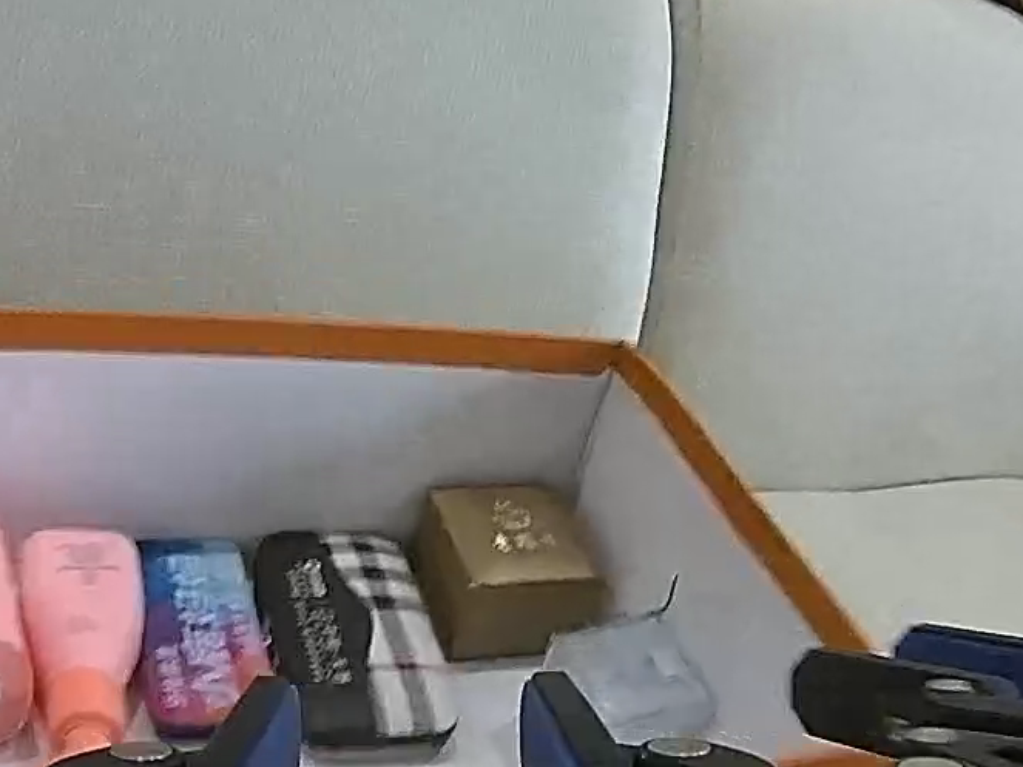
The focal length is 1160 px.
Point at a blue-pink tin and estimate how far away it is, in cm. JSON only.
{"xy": [193, 635], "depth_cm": 40.3}
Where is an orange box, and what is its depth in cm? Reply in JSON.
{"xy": [239, 329], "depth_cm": 39.4}
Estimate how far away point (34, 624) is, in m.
0.363
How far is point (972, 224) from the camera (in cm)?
62.7
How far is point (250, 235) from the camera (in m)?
0.493
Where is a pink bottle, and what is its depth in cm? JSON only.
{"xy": [85, 627], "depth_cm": 36.3}
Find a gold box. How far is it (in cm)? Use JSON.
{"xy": [509, 565], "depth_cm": 43.1}
